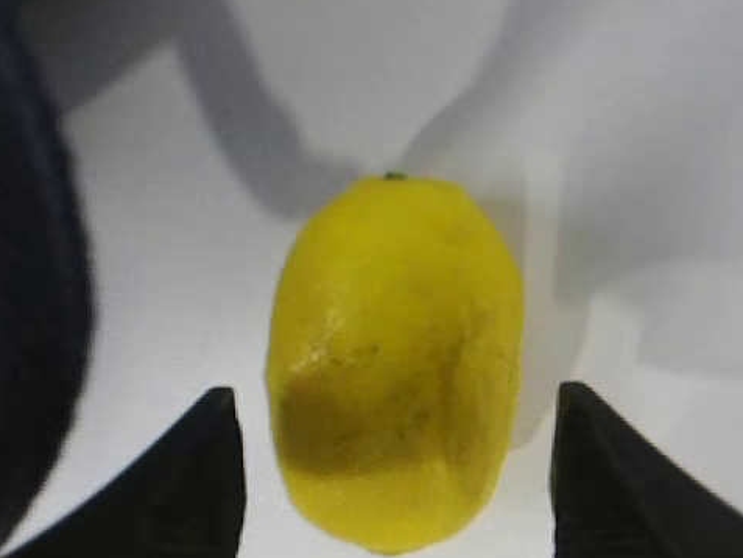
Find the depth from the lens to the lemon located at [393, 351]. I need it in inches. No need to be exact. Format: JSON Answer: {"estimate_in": 5}
